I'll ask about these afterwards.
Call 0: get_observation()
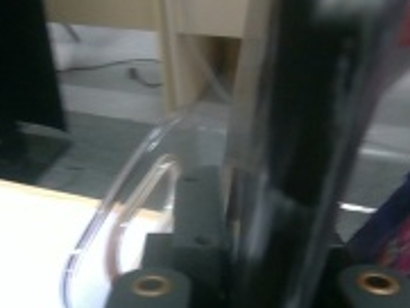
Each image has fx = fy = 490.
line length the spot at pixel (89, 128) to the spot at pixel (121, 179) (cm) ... 160.2
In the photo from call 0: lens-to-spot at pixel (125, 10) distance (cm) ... 162.8
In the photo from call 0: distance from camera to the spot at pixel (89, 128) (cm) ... 177.1
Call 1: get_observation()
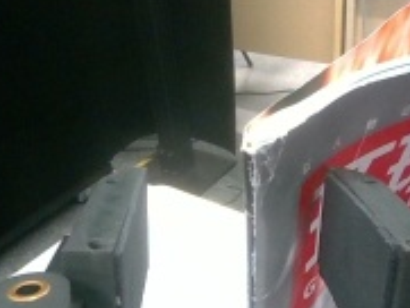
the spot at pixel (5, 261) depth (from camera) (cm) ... 149.9
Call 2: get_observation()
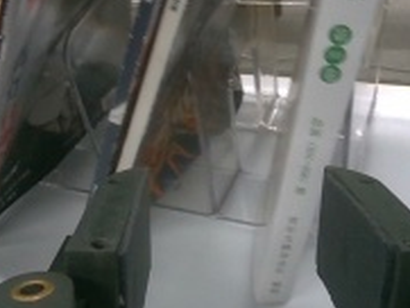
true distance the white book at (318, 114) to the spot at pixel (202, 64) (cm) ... 15.2
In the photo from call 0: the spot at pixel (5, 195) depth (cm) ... 45.3
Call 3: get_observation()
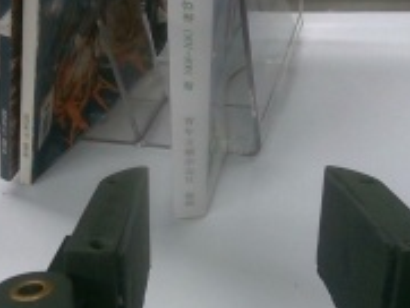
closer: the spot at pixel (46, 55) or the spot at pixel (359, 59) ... spot at pixel (46, 55)
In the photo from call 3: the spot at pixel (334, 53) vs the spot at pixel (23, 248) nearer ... spot at pixel (23, 248)
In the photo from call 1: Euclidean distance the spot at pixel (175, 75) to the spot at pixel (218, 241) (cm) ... 113.9
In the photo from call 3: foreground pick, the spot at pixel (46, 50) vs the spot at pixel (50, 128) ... spot at pixel (46, 50)
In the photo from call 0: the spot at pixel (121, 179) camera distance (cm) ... 21.9
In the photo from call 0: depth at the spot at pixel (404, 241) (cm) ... 23.4
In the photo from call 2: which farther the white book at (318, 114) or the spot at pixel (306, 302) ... spot at pixel (306, 302)
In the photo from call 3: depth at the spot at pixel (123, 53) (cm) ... 34.5
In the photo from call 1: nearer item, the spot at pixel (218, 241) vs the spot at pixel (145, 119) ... spot at pixel (218, 241)
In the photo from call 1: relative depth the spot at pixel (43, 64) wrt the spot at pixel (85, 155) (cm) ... -21.8
